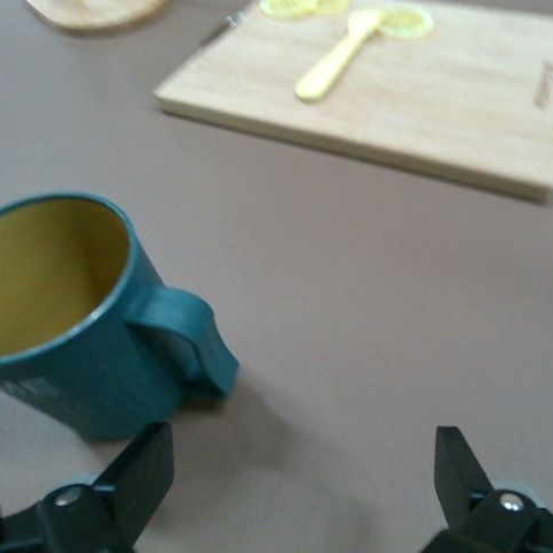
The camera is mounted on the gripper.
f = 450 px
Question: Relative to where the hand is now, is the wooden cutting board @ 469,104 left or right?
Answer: right

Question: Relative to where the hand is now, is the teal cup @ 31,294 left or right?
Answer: left

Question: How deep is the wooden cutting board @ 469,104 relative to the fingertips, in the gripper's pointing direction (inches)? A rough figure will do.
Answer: 8

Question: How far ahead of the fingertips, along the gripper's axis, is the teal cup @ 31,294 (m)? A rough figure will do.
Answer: 0.05

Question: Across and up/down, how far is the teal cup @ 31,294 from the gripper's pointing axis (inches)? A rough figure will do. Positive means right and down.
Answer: (-5, -2)

